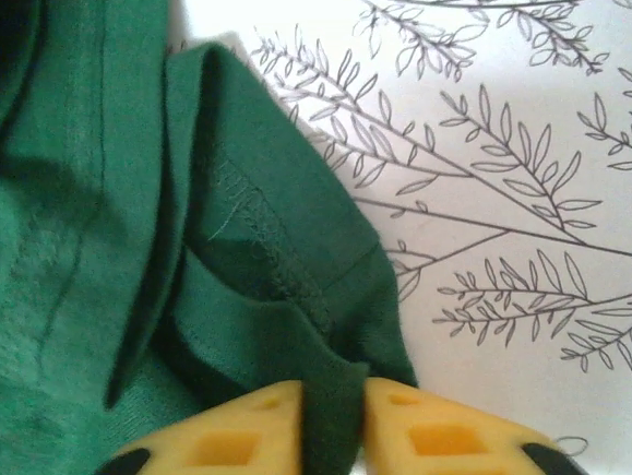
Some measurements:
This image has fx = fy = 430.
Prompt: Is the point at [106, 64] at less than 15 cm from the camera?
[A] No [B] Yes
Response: B

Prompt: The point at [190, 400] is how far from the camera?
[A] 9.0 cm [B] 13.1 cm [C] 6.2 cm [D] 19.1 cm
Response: A

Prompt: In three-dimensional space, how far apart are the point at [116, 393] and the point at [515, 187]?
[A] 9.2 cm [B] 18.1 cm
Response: A

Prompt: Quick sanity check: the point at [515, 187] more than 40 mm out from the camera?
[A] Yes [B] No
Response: A

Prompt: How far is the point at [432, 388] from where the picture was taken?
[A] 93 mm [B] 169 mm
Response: A

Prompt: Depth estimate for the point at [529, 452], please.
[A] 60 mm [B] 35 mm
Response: A

